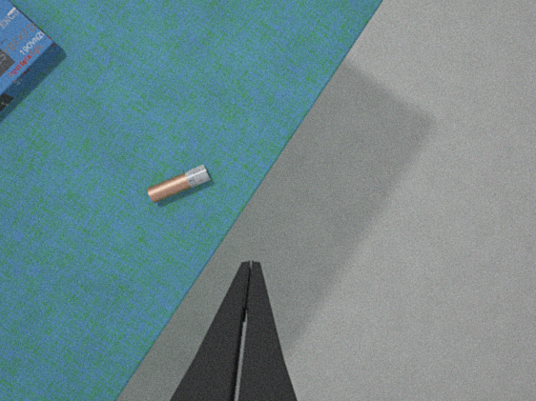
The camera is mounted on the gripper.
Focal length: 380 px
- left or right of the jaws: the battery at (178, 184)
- Left.
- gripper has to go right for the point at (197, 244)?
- No.
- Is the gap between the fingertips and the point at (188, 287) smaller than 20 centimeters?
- No.
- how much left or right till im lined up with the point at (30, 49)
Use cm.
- Left by 24.8 centimeters.
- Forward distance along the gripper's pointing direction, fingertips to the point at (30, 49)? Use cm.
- 29.9 centimeters.
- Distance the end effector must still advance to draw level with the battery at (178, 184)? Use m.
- 0.248 meters.
